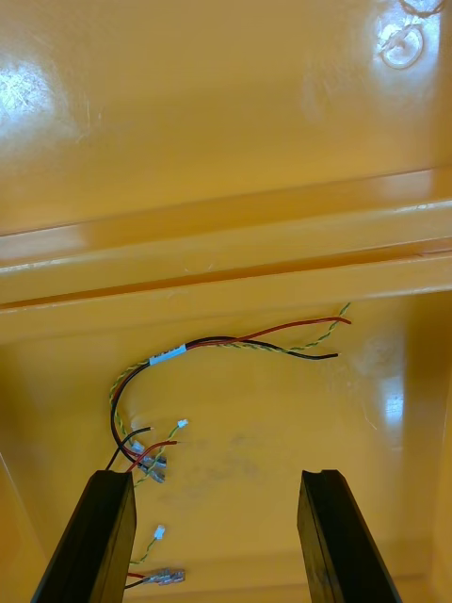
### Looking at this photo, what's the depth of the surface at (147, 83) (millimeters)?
173 mm

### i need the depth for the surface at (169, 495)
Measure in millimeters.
263 mm

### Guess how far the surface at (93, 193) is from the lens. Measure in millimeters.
190 mm

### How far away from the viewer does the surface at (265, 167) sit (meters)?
0.187 m

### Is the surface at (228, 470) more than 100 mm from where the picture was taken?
yes

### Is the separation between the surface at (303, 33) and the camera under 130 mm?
no

